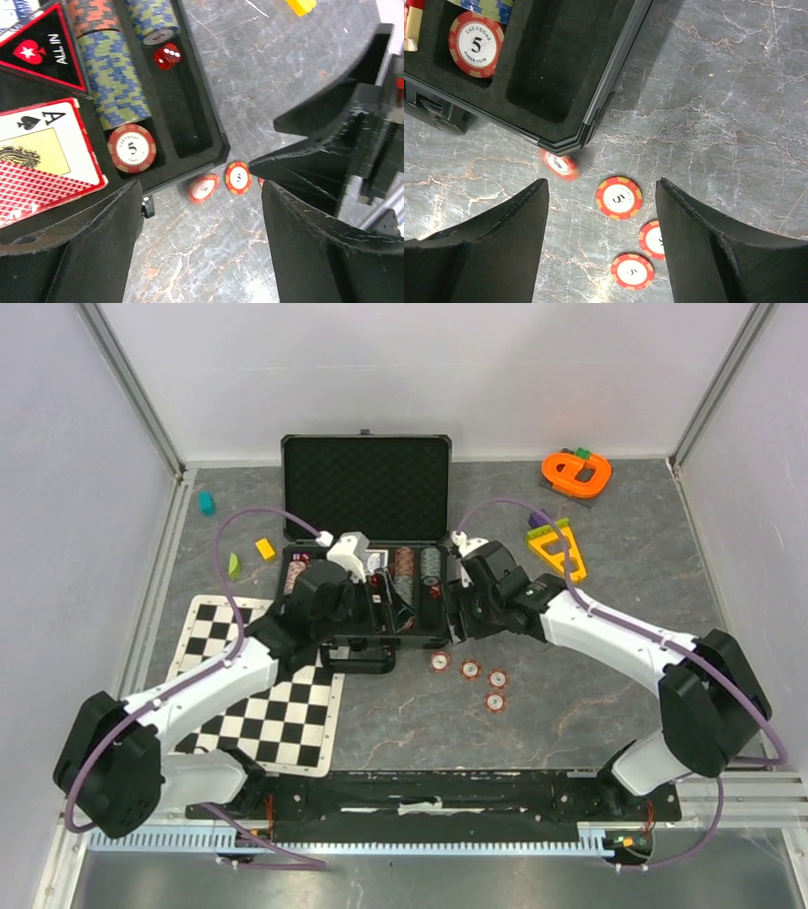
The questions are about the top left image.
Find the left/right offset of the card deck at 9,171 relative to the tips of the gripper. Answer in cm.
11.5 centimetres to the left
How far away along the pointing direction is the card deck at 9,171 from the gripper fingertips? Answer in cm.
~1.4 centimetres
